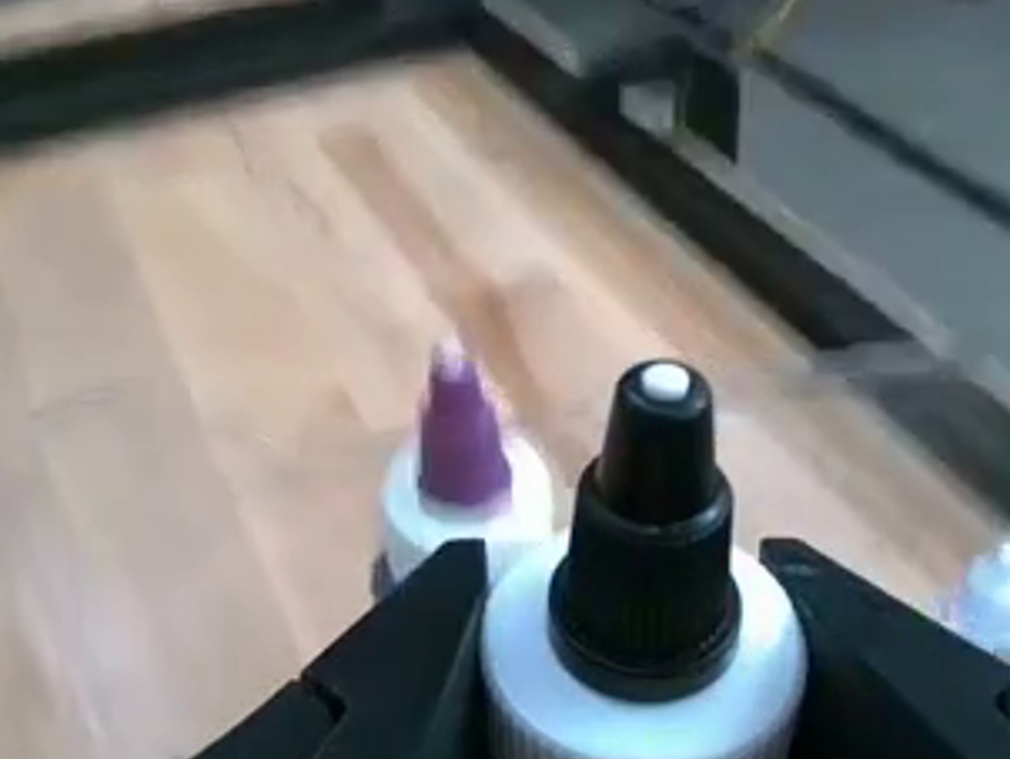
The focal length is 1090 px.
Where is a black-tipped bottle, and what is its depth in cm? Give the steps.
Pixel: (643, 670)
Endpoints: (645, 362), (645, 700)
Apparent span = 700 - 362 = 338 px
Physical span ≈ 2.6 cm
Depth = focal length * physical span / apparent span = 1090 * 2.6 / 338 = 8.4 cm
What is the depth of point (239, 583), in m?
0.286
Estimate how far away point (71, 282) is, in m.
0.390
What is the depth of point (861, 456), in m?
0.314
